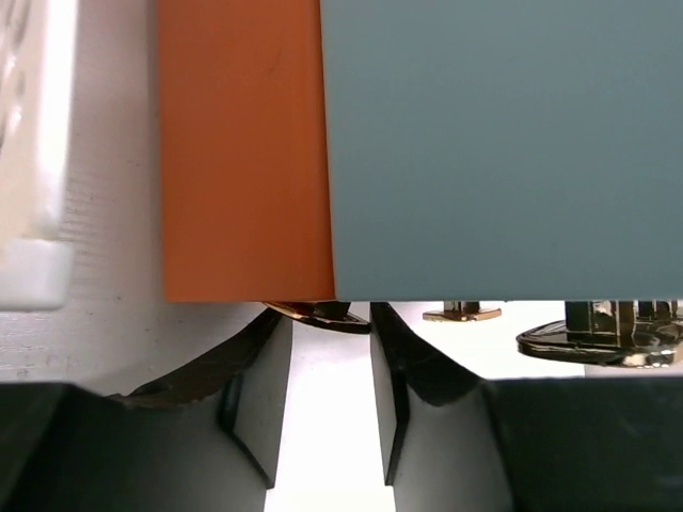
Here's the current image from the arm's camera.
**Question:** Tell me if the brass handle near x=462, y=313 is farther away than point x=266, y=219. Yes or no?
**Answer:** yes

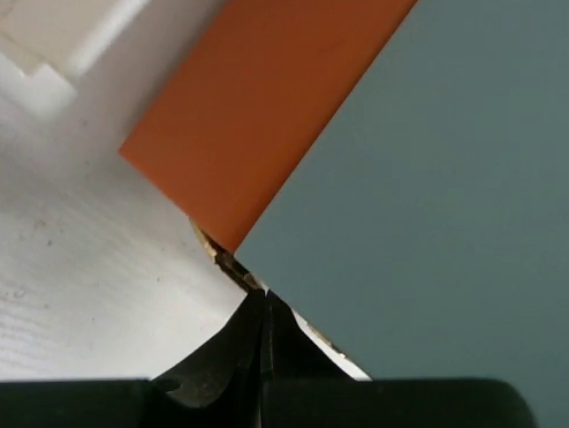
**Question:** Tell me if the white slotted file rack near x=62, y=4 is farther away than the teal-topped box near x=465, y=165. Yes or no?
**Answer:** no

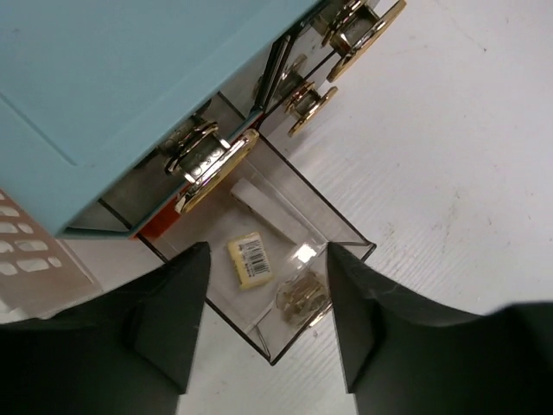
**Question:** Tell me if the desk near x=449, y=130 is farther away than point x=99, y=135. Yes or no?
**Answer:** yes

